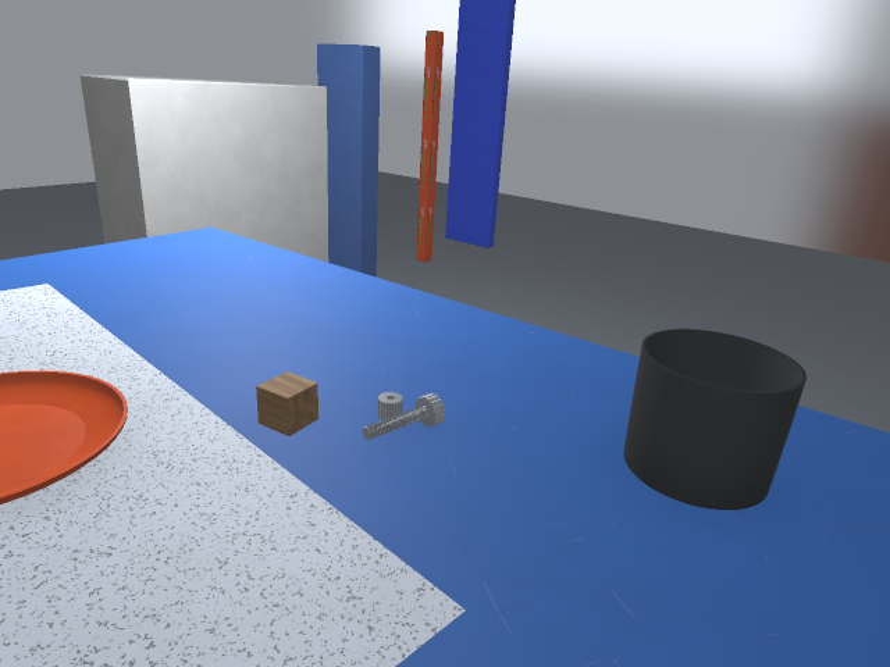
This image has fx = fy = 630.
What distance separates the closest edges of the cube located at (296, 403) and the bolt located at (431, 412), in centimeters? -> 5 cm
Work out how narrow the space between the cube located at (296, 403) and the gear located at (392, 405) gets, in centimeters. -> 4 cm
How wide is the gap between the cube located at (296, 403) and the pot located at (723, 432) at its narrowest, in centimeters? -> 23 cm
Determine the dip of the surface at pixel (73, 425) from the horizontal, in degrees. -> 0°
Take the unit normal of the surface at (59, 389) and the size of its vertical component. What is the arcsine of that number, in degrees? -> 67°
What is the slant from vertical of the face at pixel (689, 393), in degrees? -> 0°
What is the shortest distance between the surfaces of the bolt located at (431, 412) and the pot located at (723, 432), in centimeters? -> 13 cm
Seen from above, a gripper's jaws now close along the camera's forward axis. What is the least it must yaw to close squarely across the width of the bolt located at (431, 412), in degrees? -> 41°
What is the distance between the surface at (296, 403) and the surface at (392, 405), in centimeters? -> 7 cm
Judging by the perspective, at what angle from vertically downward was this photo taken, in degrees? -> 68°
